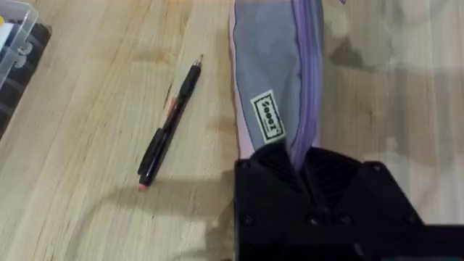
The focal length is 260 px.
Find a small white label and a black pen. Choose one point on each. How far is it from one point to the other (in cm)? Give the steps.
Small white label: pixel (263, 101), depth ~ 20.3 cm
Black pen: pixel (155, 153), depth ~ 24.0 cm
Difference across the image ~ 10.3 cm
Depth difference = 24.0 - 20.3 = 3.7 cm
Total distance = sqrt(difference across the image**2 + depth difference**2) = sqrt(10.3**2 + 3.7**2) = 10.9 cm
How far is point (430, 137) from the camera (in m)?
0.27
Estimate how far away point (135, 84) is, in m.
0.27
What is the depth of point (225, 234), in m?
0.23
